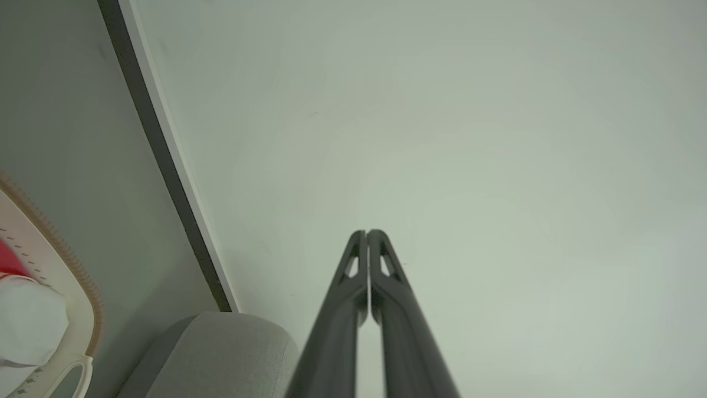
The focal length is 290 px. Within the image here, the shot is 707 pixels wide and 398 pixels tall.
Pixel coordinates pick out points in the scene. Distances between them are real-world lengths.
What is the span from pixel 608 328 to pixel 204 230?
1.279 metres

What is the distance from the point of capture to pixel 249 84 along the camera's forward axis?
588mm

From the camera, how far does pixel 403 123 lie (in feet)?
1.995

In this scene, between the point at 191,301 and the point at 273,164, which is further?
the point at 191,301

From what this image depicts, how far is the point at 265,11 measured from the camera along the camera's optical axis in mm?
525

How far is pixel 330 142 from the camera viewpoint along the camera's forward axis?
2.089 feet

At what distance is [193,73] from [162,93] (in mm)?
86

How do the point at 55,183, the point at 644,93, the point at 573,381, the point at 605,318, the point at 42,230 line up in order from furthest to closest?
the point at 573,381, the point at 605,318, the point at 644,93, the point at 55,183, the point at 42,230

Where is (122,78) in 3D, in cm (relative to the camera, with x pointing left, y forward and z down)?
(46.3, 58.5, -24.2)

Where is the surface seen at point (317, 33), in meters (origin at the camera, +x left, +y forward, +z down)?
(0.064, 0.537, -0.300)

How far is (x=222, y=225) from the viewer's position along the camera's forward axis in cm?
77.4

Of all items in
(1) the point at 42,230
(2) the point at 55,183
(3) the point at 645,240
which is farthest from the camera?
(3) the point at 645,240

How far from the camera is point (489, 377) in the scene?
104.7 centimetres

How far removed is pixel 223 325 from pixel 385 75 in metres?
0.650

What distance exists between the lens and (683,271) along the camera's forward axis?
0.727 m

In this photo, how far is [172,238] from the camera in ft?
2.415

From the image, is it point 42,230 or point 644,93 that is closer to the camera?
point 42,230

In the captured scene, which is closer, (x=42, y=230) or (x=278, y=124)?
(x=42, y=230)

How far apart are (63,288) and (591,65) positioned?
0.916 meters

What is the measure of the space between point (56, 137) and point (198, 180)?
0.276 m

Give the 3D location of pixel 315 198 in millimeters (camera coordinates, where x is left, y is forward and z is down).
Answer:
(92, 708, -2)

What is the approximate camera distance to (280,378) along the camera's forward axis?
0.555 meters

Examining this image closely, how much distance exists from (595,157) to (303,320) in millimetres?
923
